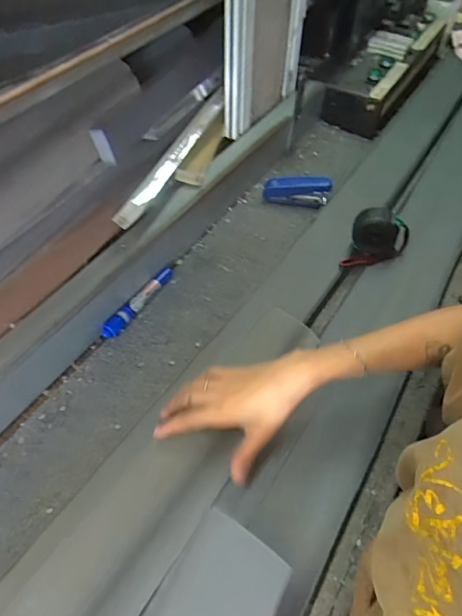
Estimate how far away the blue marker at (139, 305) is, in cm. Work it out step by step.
Opposite edges: (173, 267), (102, 338)
Real span across the line of sight ≈ 13.7 cm
Span in the image = √((173 − 102)² + (338 − 267)²) = 100 px
Focal length ≈ 440 px
Depth = focal length × real span / span in the image = 440 × 13.7 / 100 = 60.3 cm
